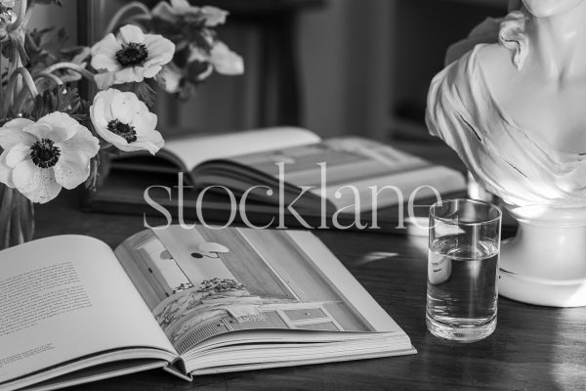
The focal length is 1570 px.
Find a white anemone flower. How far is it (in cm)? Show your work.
Pixel: (130, 57)
Opposite edges: (92, 65), (174, 44)
Span in pixels = √((174 − 92)² + (65 − 44)²) = 85 px
Actual span ≈ 7.8 cm
Distance from the camera = focal length × actual span / span in pixels = 1570 × 7.8 / 85 = 144.1 cm
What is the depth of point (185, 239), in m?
1.47
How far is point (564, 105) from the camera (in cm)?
137.9
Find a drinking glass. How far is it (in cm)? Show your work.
Pixel: (463, 269)
Opposite edges: (460, 341), (465, 199)
Span in pixels = √((465 − 460)² + (341 − 199)²) = 142 px
Actual span ≈ 12.0 cm
Distance from the camera = focal length × actual span / span in pixels = 1570 × 12.0 / 142 = 132.7 cm
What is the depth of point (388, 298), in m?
1.43
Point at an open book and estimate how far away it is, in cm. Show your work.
Pixel: (298, 168)
Opposite edges: (113, 162), (462, 180)
Span in pixels = √((462 − 113)² + (180 − 162)²) = 349 px
Actual span ≈ 37.8 cm
Distance from the camera = focal length × actual span / span in pixels = 1570 × 37.8 / 349 = 170.0 cm
